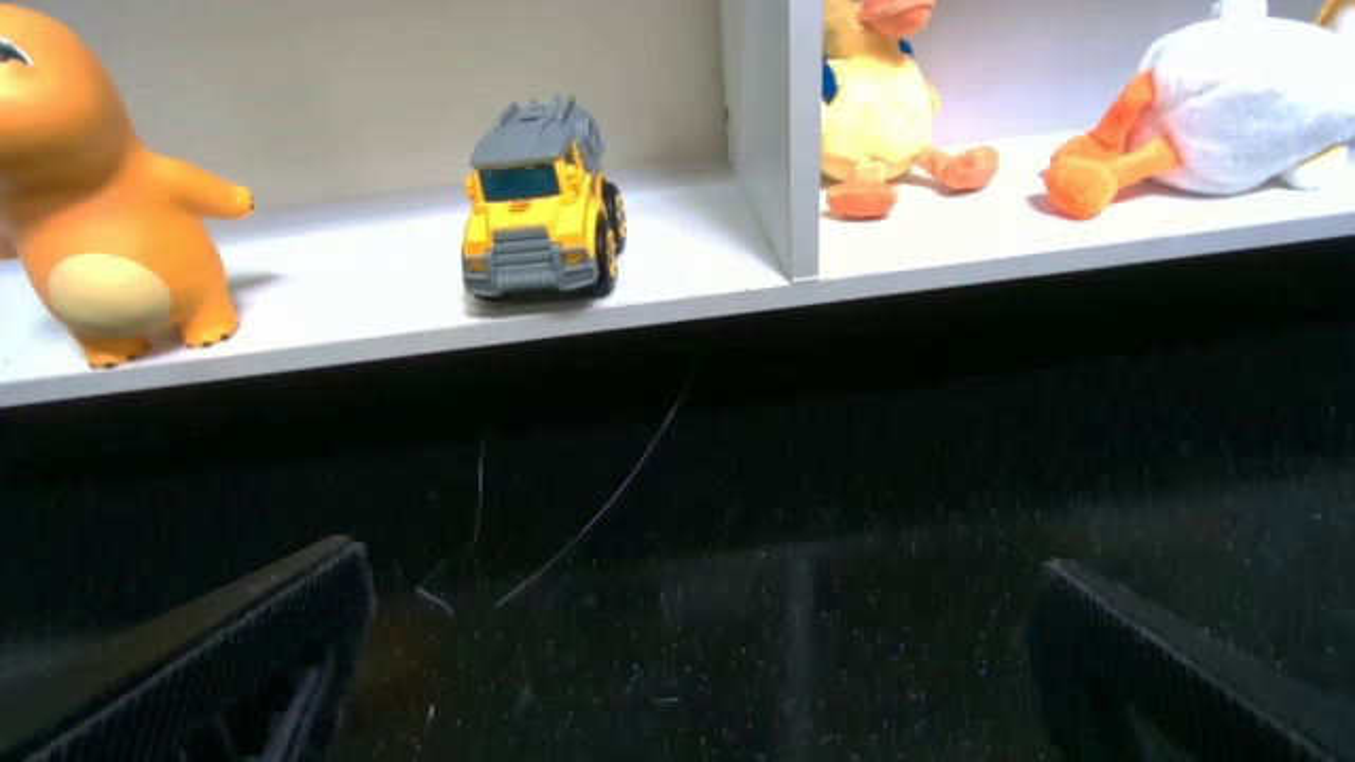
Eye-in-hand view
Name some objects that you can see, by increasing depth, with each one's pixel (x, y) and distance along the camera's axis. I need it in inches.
1. orange dinosaur toy: [109, 231]; 10.7 in
2. yellow toy truck: [545, 216]; 11.1 in
3. white plush toy: [1243, 98]; 11.5 in
4. yellow duck plush: [879, 111]; 13.4 in

